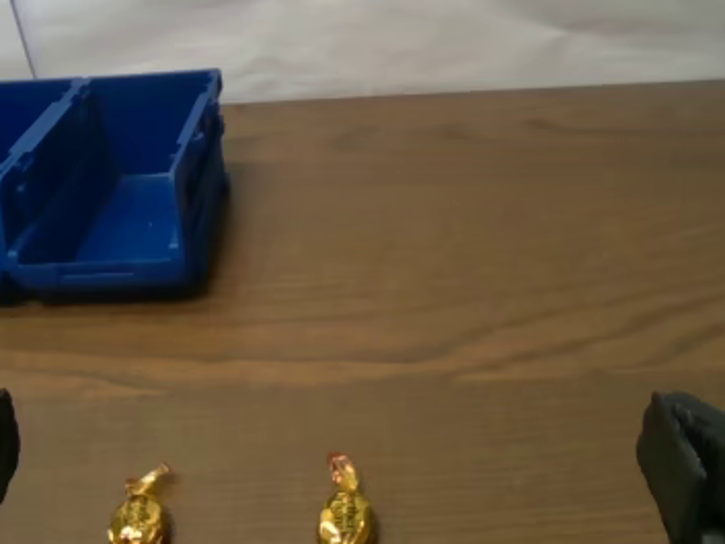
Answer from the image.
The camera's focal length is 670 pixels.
(1) how far is the blue tray at <44, 183> in front of gripper along the direction its pointing
(a) 0.270 m (b) 0.414 m
Solution: a
(2) How far should the hand move laterally to line up with the blue tray at <44, 183>?
(a) left 0.175 m (b) right 0.175 m
Solution: a
